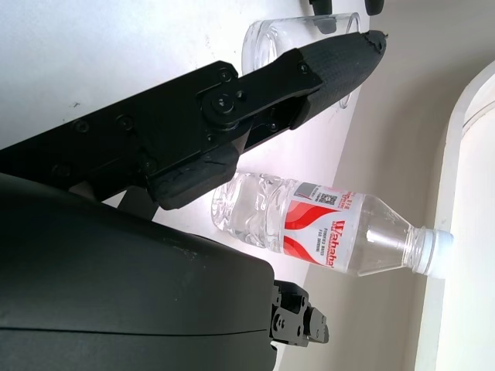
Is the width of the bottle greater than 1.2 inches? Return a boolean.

true

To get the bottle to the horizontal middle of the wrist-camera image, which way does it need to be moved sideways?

left

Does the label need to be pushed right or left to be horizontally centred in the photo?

left

